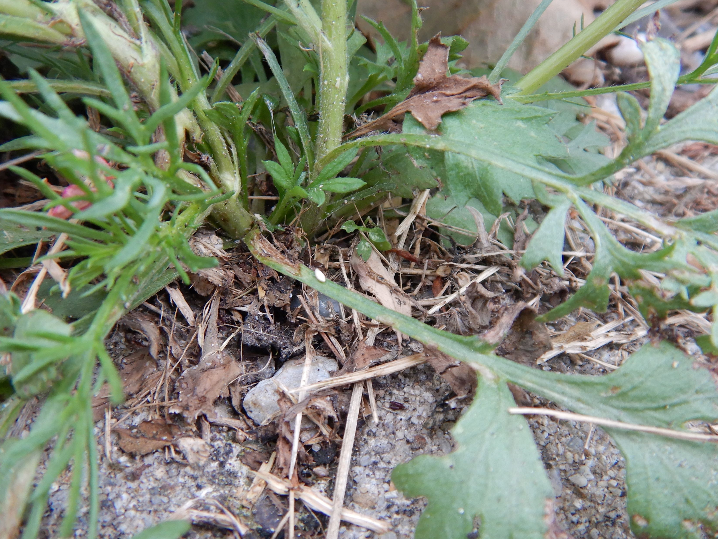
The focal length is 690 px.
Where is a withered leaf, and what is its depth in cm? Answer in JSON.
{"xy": [432, 94], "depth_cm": 7.9}
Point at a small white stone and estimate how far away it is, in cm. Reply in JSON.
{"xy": [289, 380], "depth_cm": 8.2}
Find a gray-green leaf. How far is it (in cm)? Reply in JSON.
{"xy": [488, 526], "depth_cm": 6.5}
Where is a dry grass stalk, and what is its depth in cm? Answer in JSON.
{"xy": [658, 432], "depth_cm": 7.0}
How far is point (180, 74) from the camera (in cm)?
7.9
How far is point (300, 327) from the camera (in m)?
0.08
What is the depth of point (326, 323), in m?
0.08
